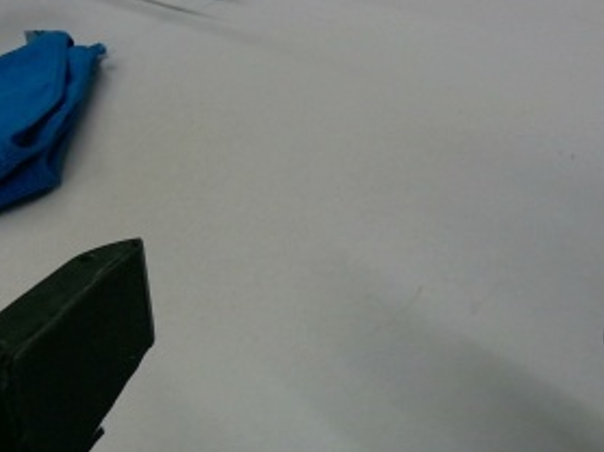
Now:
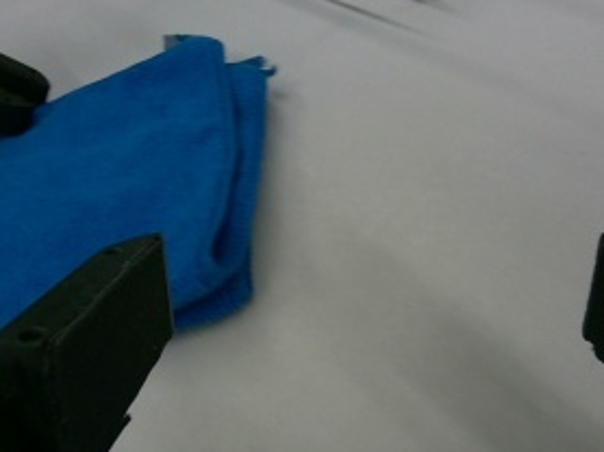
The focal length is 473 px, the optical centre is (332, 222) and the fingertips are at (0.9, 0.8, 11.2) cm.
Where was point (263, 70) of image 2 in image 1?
[98, 51]
